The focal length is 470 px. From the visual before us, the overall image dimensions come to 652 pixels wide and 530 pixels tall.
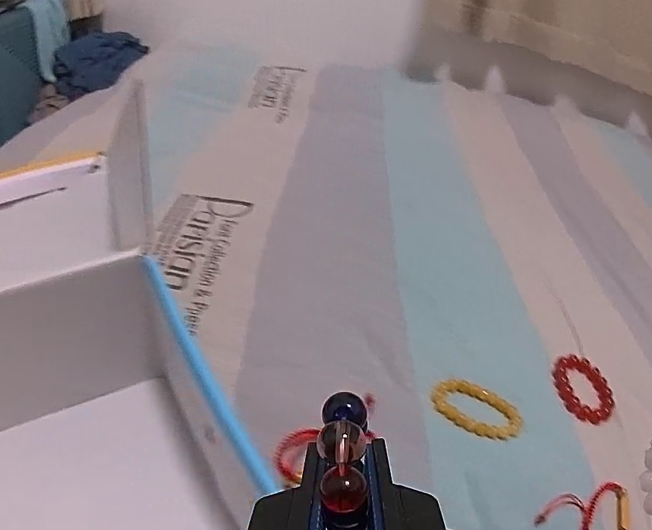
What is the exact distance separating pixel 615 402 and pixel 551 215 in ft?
1.302

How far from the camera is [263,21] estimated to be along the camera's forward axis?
1.105 meters

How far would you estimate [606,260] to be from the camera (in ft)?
2.044

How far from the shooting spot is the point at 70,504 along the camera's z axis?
0.255 meters

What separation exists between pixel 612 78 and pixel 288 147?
0.910m

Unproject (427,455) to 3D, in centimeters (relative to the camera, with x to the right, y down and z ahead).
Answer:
(7.7, 14.2, 32.5)

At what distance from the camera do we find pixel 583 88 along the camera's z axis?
1.151 meters

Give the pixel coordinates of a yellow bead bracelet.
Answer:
(475, 409)

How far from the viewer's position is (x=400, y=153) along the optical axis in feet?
2.639

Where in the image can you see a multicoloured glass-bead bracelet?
[344,491]

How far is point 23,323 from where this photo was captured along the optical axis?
0.263m

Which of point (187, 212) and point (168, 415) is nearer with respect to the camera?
point (168, 415)

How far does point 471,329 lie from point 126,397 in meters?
0.331

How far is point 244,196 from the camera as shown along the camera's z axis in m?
0.626

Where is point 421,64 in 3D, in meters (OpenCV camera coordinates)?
(0.248, -0.549, 1.165)

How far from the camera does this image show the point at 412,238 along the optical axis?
1.912 ft

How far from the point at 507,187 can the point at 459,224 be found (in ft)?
0.641

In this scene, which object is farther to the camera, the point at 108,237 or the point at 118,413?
the point at 108,237

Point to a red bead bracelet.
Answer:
(581, 389)

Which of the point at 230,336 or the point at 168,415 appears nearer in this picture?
the point at 168,415
